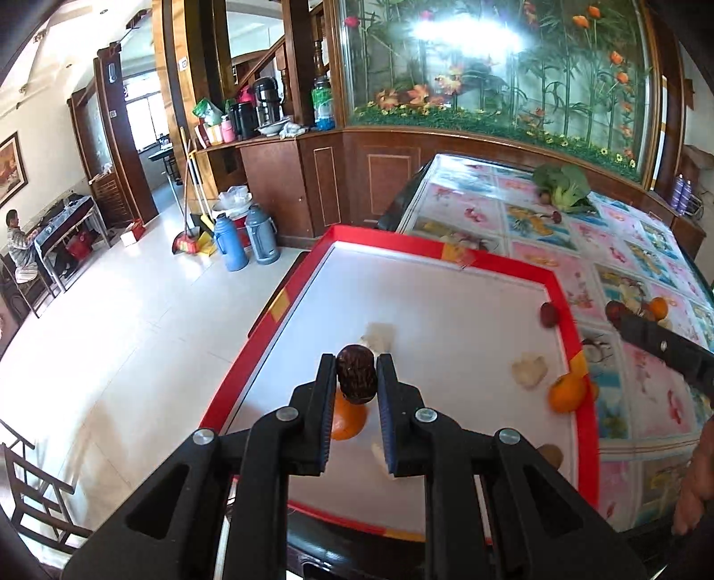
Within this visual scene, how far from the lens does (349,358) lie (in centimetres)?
11.6

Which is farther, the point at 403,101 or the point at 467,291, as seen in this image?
the point at 403,101

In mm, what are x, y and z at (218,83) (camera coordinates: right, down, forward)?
(-960, -1493, 1335)

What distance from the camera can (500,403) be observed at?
169mm

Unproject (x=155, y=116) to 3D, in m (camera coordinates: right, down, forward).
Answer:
(-3.536, -3.173, 3.127)

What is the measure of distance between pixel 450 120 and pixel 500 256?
4.019 feet

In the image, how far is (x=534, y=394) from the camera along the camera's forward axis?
17.0 cm

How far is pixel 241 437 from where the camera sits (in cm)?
7.0

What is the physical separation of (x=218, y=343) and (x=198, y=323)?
0.735 ft

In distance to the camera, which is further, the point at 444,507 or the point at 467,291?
the point at 467,291

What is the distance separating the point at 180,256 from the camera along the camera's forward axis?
6.106ft

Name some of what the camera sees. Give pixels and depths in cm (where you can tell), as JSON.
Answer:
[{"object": "orange", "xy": [346, 417], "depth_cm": 14.4}, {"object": "small red fruit", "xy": [548, 313], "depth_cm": 22.0}, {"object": "red-rimmed white tray", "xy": [451, 255], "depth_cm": 27.6}, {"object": "tabletop", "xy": [643, 393]}, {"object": "leafy green vegetable", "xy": [563, 184], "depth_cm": 38.6}, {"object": "brown round fruit", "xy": [551, 454], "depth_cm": 12.1}]

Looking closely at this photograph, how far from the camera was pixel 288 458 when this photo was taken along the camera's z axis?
0.063 m

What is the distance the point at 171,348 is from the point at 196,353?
0.181 meters

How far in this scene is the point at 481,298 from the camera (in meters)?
0.250

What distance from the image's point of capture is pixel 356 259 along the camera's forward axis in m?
0.293

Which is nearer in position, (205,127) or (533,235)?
(533,235)

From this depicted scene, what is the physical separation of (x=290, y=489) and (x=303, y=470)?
10.4 centimetres
